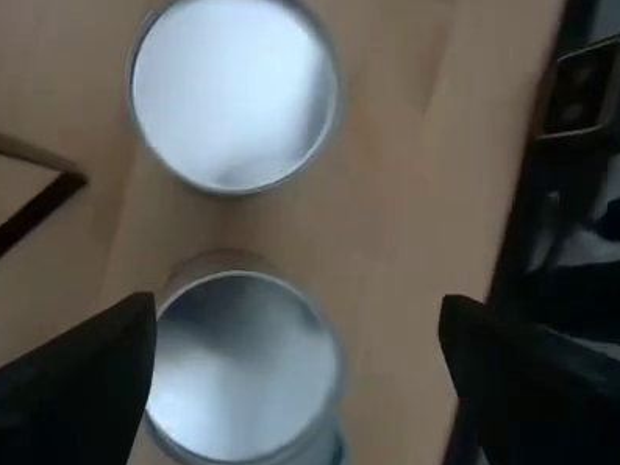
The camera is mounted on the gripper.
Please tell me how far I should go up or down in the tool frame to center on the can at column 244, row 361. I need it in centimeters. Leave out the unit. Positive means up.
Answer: -3.8
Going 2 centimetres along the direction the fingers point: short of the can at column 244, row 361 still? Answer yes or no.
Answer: yes
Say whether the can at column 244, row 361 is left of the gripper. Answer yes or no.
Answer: yes
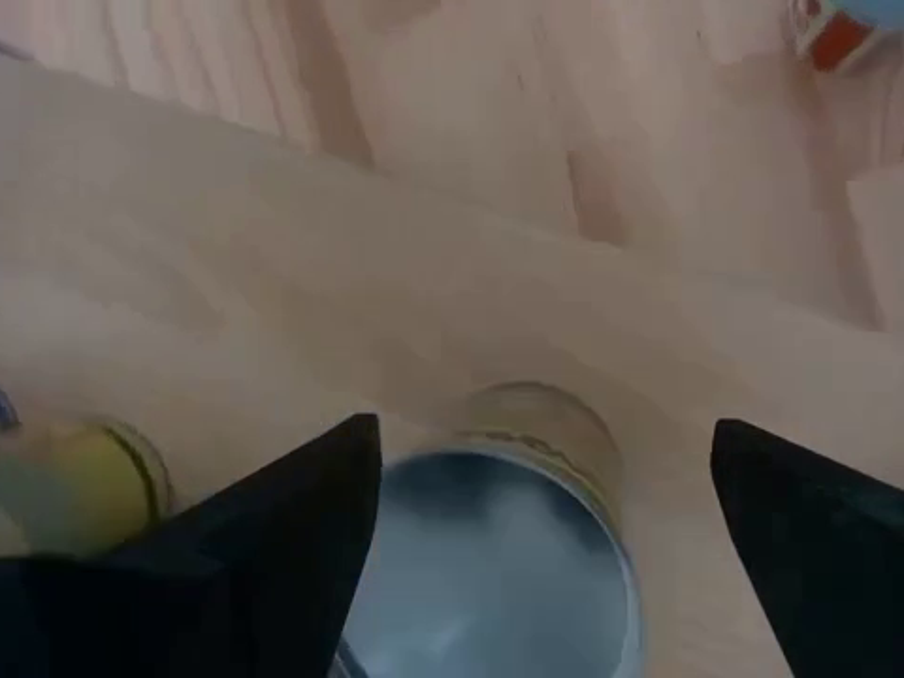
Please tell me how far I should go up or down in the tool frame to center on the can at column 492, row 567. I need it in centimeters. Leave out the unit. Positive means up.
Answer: -2.2
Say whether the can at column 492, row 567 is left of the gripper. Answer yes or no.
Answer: yes
